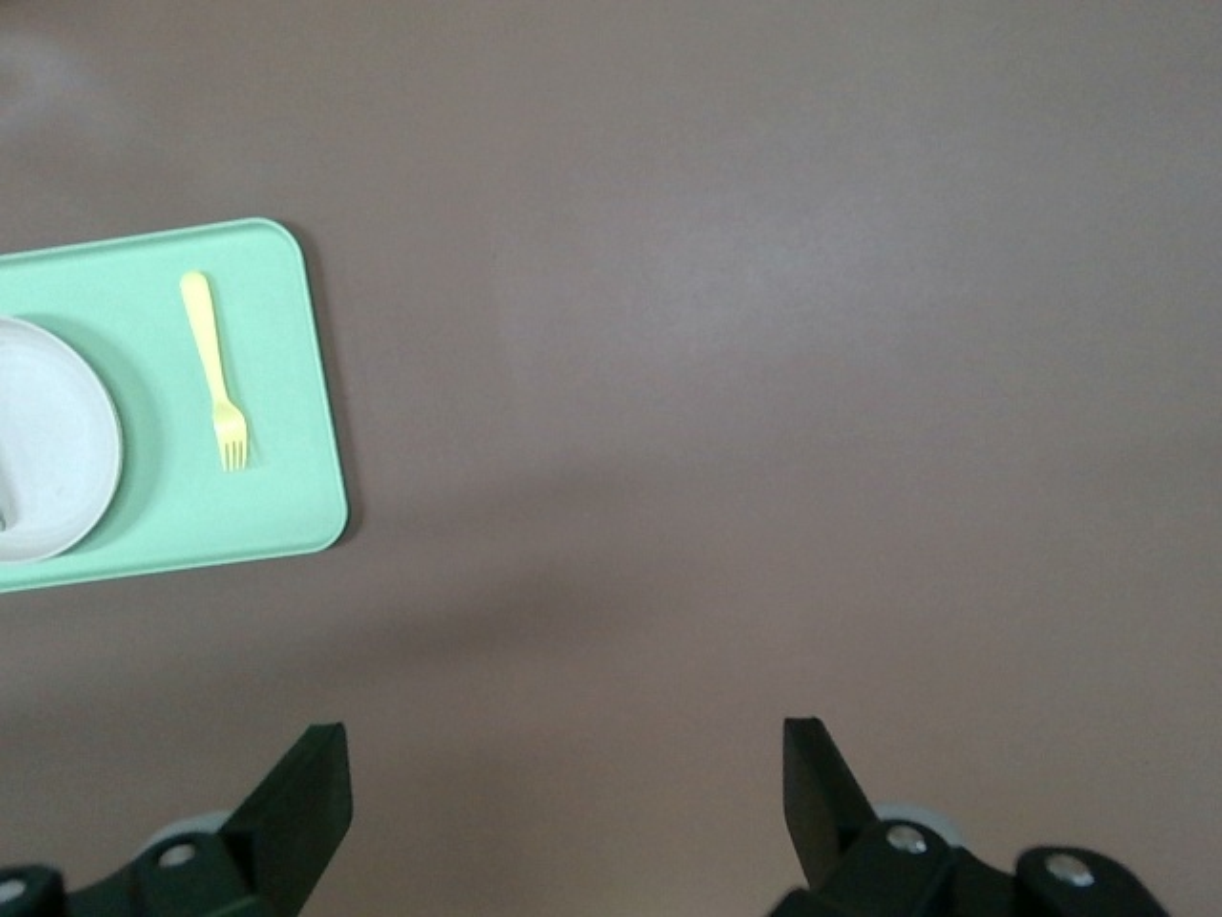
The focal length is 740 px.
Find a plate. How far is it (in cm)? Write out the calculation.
Pixel: (62, 440)
Edges: (61, 341), (61, 553)
Apparent span = 553 - 341 = 212 px
Actual span ~ 17.2 cm
Distance from the camera = focal length * actual span / apparent span = 740 * 17.2 / 212 = 60.0 cm
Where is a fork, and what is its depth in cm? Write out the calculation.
Pixel: (197, 297)
Edges: (193, 271), (240, 468)
Apparent span = sqrt((240 - 193)**2 + (468 - 271)**2) = 203 px
Actual span ~ 15.9 cm
Distance from the camera = focal length * actual span / apparent span = 740 * 15.9 / 203 = 58.0 cm
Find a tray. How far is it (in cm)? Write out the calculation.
Pixel: (180, 514)
Edges: (133, 238), (176, 567)
Apparent span = sqrt((176 - 133)**2 + (567 - 238)**2) = 332 px
Actual span ~ 26.7 cm
Distance from the camera = focal length * actual span / apparent span = 740 * 26.7 / 332 = 59.5 cm
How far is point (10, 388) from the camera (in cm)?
59.0
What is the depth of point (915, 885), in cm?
9.4
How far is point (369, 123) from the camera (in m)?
0.56
